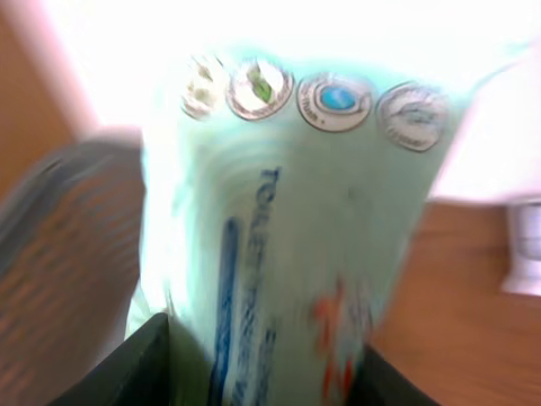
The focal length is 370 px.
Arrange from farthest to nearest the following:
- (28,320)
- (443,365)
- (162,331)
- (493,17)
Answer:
(443,365) > (493,17) > (28,320) > (162,331)

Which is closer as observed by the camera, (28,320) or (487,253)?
(28,320)

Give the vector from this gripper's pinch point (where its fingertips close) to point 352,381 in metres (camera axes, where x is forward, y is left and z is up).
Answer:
(-0.027, -0.023, 0.001)

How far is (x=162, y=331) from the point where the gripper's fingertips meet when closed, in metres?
0.021

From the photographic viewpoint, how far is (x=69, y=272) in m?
0.385

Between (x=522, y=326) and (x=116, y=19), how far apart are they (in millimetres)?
701

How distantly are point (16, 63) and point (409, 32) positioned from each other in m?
0.558

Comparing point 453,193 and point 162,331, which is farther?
point 453,193

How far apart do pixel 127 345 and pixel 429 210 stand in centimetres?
65.4

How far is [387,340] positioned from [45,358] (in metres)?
0.431

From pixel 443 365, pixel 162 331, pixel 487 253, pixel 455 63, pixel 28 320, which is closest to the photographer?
pixel 162 331

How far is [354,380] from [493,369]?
54.4 centimetres

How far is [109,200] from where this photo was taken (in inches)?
15.20

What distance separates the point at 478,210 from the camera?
2.133 ft

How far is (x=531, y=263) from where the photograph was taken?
521 mm

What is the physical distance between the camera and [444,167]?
0.593 m

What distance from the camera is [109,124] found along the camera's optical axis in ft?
2.123

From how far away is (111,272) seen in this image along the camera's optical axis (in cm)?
47.0

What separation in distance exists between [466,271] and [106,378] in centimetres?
62.1

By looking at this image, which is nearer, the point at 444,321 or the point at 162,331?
the point at 162,331

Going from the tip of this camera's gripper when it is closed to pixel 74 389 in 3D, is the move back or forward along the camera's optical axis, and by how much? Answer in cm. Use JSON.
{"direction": "back", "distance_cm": 3.9}

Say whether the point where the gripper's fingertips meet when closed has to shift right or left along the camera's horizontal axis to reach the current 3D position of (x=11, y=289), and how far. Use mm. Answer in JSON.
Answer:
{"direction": "left", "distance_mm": 223}

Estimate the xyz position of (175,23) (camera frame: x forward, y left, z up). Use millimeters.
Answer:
(473, 126, 238)

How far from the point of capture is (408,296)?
56.0 centimetres

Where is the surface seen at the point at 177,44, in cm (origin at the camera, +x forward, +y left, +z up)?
(49.7, 12.9, 21.9)

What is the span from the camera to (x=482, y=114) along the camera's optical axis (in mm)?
508

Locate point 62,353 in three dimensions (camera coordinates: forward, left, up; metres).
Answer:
(0.402, 0.240, -0.174)
